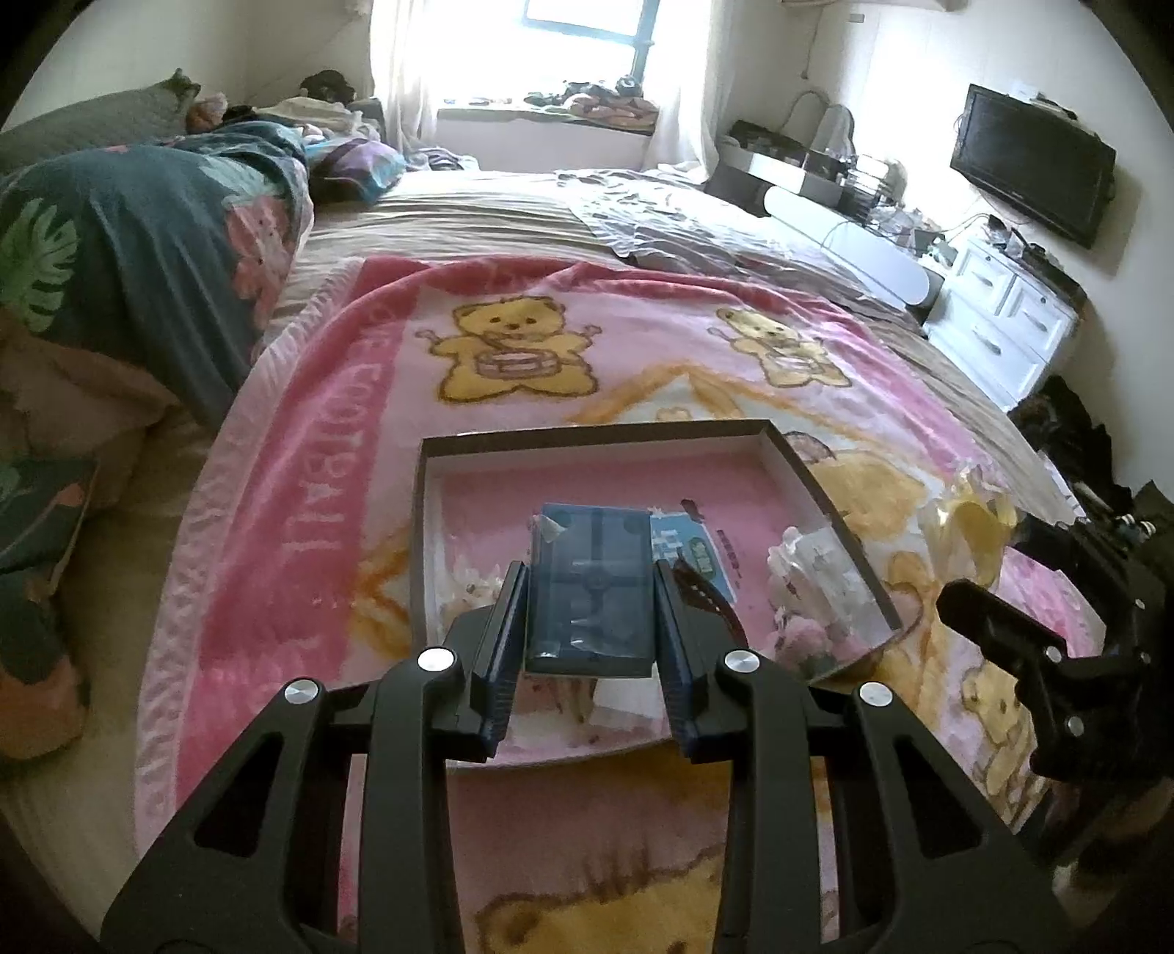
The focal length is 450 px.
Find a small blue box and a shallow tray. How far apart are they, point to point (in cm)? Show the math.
Small blue box: at (591, 588), depth ≈ 10.3 cm
Shallow tray: at (588, 434), depth ≈ 35.2 cm
Gap in the image plane ≈ 5.5 cm
Depth gap = 35.2 - 10.3 = 24.9 cm
Total distance = sqrt(gap in the image plane^2 + depth gap^2) = sqrt(5.5^2 + 24.9^2) = 25.5 cm
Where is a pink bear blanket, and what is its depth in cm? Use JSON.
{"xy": [309, 514], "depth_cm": 29.0}
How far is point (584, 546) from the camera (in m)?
0.11
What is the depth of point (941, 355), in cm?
80.8
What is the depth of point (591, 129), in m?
2.15
